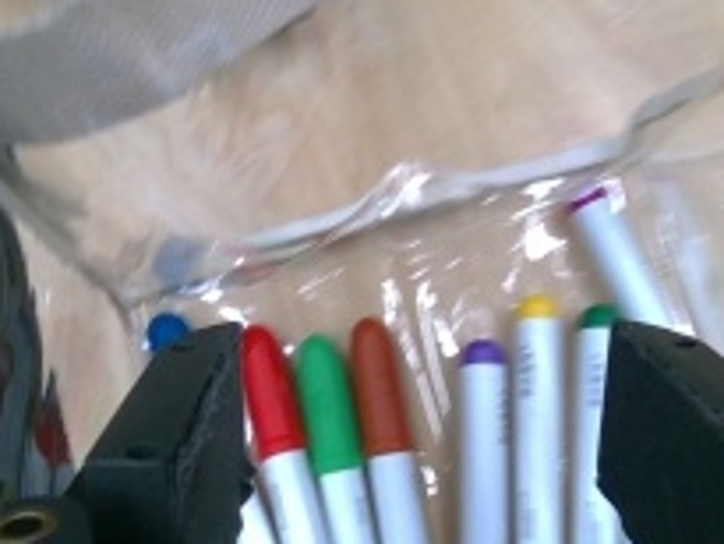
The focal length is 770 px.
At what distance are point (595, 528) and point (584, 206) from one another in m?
0.111

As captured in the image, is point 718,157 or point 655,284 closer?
point 655,284

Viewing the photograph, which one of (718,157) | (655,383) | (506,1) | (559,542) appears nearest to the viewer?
(655,383)

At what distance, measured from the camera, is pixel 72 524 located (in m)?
0.066

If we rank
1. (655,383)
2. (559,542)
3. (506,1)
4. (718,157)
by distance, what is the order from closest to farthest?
(655,383) → (559,542) → (718,157) → (506,1)

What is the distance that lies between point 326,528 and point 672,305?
14.5cm

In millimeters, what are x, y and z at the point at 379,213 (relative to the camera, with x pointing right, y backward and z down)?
(6, -283, -21)

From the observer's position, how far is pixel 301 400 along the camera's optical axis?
255mm

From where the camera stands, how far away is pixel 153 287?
0.908 ft

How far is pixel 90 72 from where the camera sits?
123 millimetres

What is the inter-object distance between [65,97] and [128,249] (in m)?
0.167

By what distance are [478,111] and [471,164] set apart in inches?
0.90

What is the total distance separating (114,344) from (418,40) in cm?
16.7

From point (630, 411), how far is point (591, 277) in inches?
7.47

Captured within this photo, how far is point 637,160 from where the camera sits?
0.293 m

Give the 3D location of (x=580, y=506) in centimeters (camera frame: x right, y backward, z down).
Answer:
(7.0, -24.1, 7.5)

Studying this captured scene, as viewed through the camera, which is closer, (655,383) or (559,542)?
(655,383)

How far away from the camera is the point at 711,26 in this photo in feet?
1.022

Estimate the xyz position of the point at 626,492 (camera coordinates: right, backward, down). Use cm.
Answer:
(3.3, -9.4, 2.7)

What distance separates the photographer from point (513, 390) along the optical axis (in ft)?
0.854

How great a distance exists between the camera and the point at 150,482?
6.9cm

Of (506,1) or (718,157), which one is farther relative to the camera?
(506,1)

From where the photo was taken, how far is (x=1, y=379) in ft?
0.938
